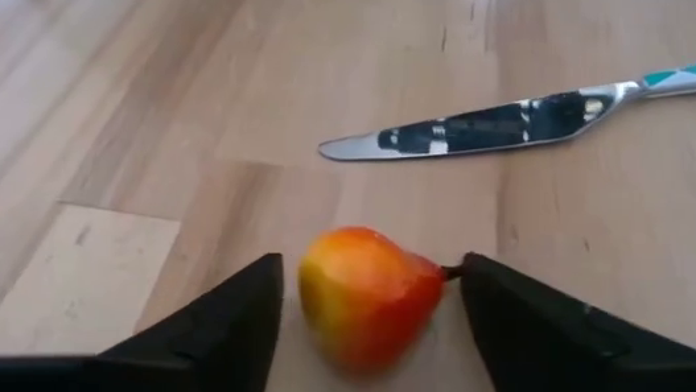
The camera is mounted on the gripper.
Question: How far back from the lens is the surface at <524, 205>? Answer in a sentence.
Answer: Along the camera's viewing axis, the surface at <524, 205> is 128 mm out.

Question: Based on this photo, what's the distance between the surface at <60, 137> and the surface at <524, 205>? Answer in a sentence.
Answer: The estimated distance from the surface at <524, 205> to the surface at <60, 137> is 161 mm.

Question: Can you tell how far the surface at <60, 137> is from the camera? Answer in a sentence.
Answer: Looking through the camera, the surface at <60, 137> is about 152 mm away.

Question: What depth does the camera see the surface at <581, 157> at? Answer in a sentence.
Answer: The distance from the camera to the surface at <581, 157> is 137 mm.

Question: Roughly how far is the surface at <410, 330> from the surface at <647, 358> in the actual scene? Answer in a sentence.
Answer: The Euclidean distance from the surface at <410, 330> to the surface at <647, 358> measures 44 mm.

